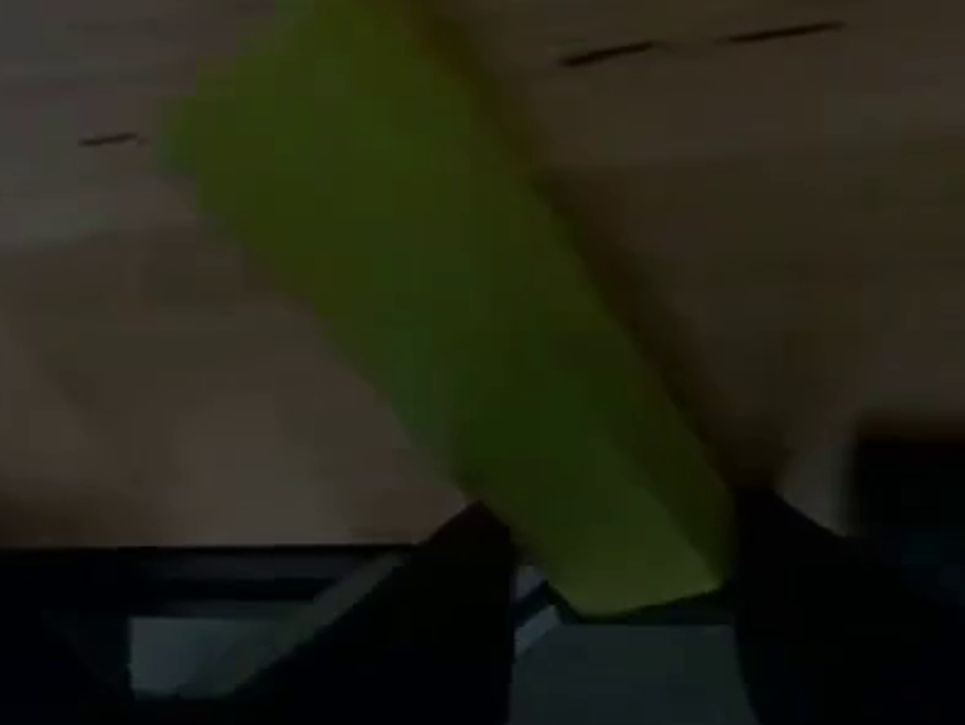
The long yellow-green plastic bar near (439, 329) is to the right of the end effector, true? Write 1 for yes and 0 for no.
0
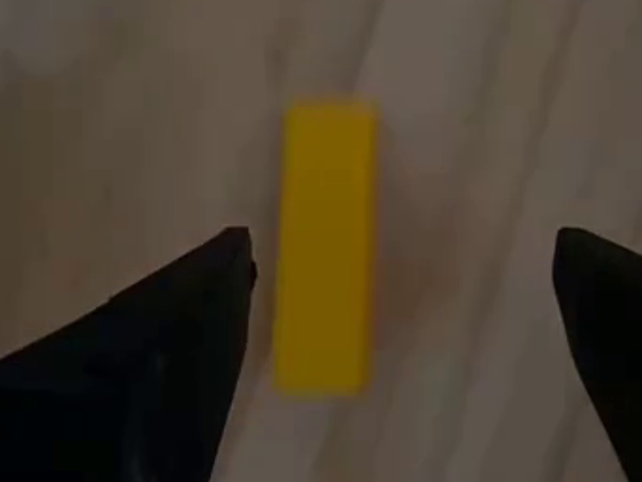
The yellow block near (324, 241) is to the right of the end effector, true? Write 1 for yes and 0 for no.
0
